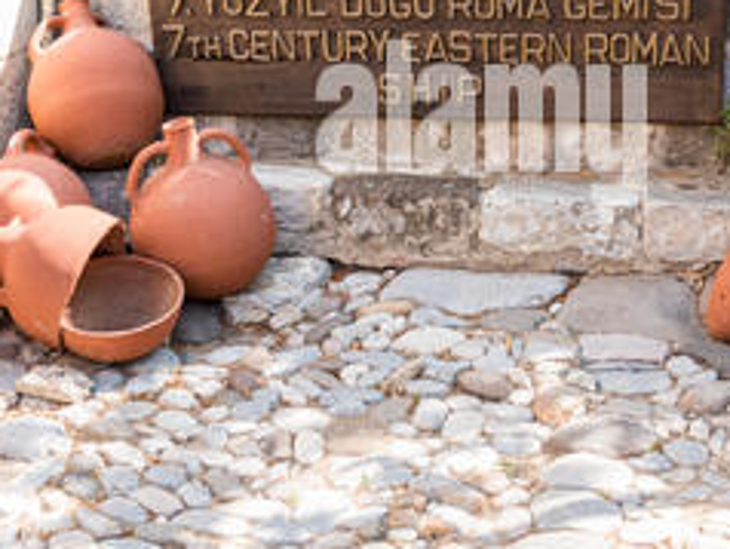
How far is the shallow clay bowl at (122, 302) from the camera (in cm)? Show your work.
Opposite edges: (61, 313), (181, 313)
Physical size ≈ 30.3 cm
Apparent size = 181 - 61 = 120 px
Focal length ≈ 1330 px
Distance from the camera = focal length × physical size / apparent size = 1330 × 30.3 / 120 = 335.8 cm
